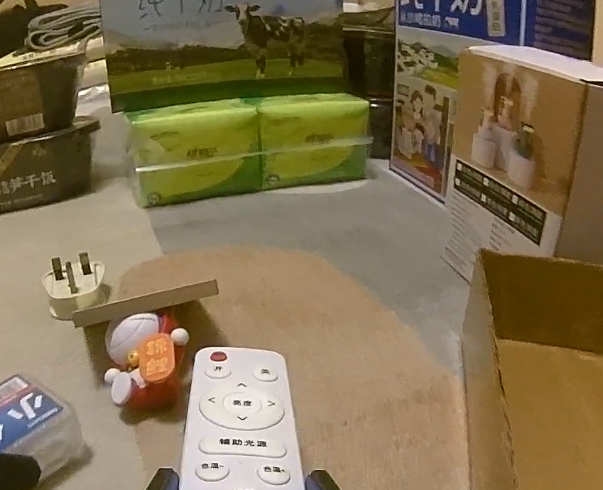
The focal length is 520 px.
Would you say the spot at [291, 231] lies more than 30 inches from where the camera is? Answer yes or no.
no
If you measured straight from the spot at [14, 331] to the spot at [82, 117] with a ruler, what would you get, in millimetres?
350 millimetres
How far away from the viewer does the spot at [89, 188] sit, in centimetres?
60.0 centimetres
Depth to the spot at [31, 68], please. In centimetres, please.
50.0 centimetres
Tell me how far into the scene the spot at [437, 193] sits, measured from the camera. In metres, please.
0.566 metres
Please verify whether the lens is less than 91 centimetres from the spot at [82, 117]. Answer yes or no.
yes
